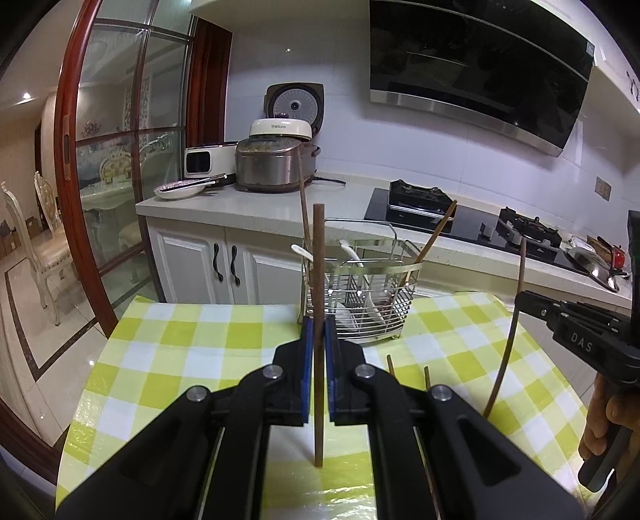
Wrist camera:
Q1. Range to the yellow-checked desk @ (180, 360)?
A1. approx. 29.7 cm

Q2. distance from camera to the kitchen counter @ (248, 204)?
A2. approx. 66.3 cm

